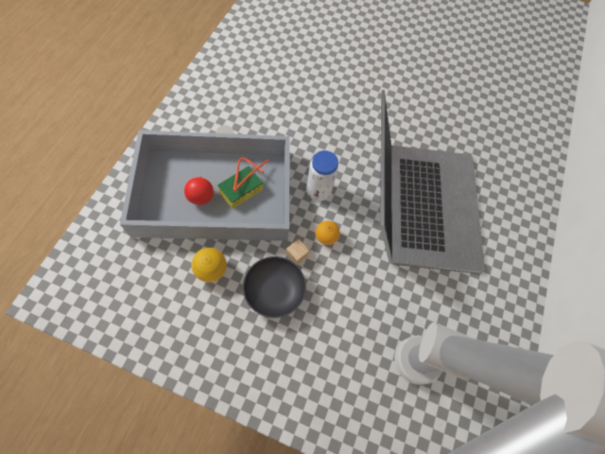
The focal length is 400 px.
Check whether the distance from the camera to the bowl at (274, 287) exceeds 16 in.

Yes

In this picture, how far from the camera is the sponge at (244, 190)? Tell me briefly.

The sponge at (244, 190) sits about 38.8 in away.

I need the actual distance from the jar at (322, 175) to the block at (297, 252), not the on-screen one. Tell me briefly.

Best guess: 7.4 in.

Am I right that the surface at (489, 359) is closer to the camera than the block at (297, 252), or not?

Yes

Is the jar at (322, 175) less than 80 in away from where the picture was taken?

Yes

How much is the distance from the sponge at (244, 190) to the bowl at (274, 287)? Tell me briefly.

Approximately 9.9 in.

